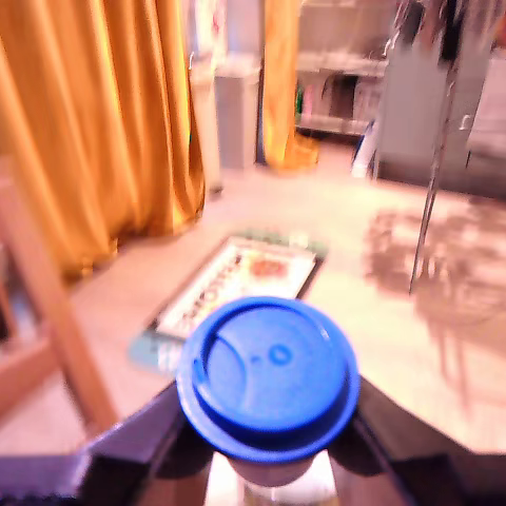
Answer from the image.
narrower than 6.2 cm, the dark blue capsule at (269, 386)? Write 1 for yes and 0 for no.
1
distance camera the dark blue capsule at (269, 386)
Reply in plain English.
The camera sees the dark blue capsule at (269, 386) at a depth of 9.3 cm.
